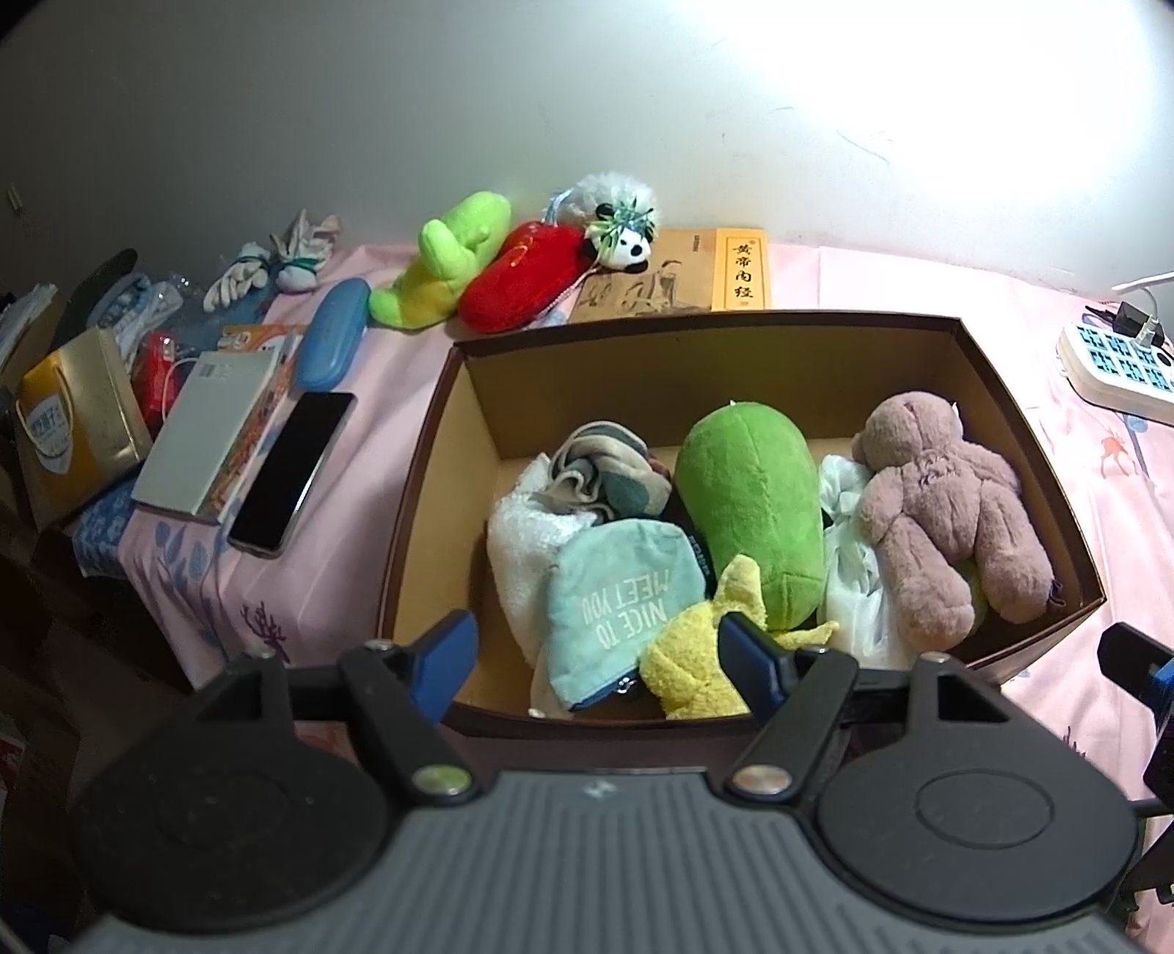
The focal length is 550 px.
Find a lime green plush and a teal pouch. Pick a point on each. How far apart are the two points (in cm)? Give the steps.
Lime green plush: pixel (748, 481), depth ≈ 28.1 cm
Teal pouch: pixel (621, 577), depth ≈ 27.8 cm
Offset in the image plane ≈ 8.3 cm
Depth offset = 28.1 − 27.8 = 0.3 cm
Straight-line distance = √(offset in the image plane² + depth offset²) = √(8.3² + 0.3²) = 8.3 cm
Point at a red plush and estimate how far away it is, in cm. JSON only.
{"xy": [540, 260], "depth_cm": 49.2}
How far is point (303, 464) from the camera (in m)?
0.431
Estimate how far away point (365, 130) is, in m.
0.518
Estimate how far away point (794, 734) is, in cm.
7.0
